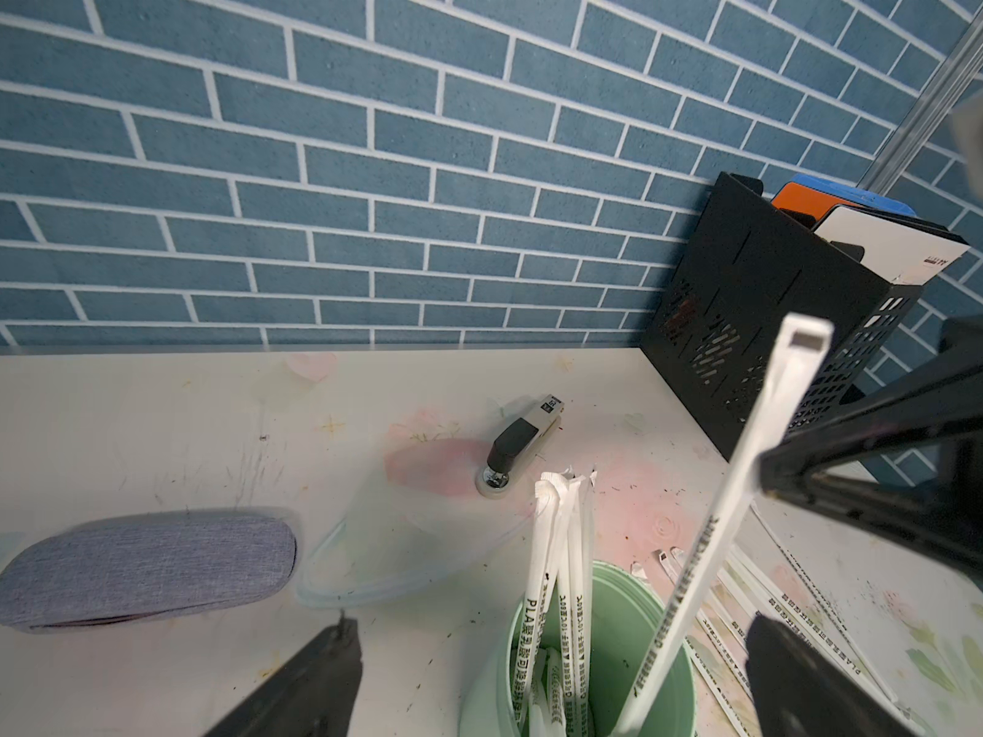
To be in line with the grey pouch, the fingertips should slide 27.2 centimetres to the left.
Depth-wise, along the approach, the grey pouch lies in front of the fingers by 14.2 centimetres.
